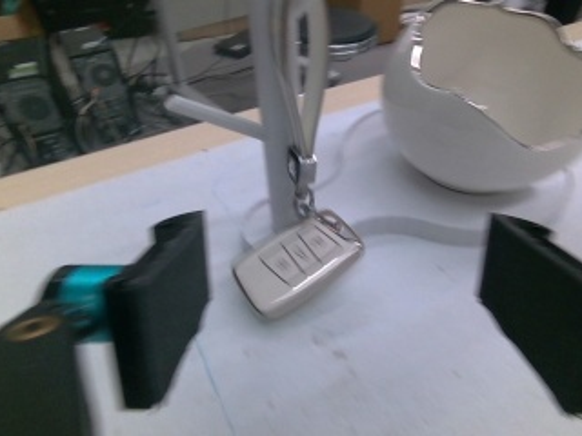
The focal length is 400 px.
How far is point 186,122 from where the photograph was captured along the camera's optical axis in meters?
1.625

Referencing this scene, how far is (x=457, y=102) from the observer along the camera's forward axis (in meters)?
0.203

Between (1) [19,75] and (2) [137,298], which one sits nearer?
(2) [137,298]

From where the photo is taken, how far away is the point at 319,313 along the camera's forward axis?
8.57 inches

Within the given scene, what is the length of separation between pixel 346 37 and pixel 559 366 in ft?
3.780

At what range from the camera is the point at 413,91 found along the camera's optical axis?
220mm

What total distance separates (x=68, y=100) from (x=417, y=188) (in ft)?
4.714

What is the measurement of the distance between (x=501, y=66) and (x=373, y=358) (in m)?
0.222

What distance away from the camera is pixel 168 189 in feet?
0.991

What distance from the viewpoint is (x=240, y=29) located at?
1923 mm

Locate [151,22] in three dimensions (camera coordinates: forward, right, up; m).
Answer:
(2.350, -0.819, 1.155)

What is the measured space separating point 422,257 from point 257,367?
121 mm

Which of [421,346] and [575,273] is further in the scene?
[421,346]

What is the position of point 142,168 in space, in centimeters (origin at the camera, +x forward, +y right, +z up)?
(35.5, -13.1, 4.4)

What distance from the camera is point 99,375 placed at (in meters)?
0.197

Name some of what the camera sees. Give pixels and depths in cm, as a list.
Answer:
- white stand (271, 109): 18.7 cm
- silver car key fob (297, 264): 22.2 cm

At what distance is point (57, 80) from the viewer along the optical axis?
52.17 inches

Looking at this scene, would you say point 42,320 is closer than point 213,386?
Yes
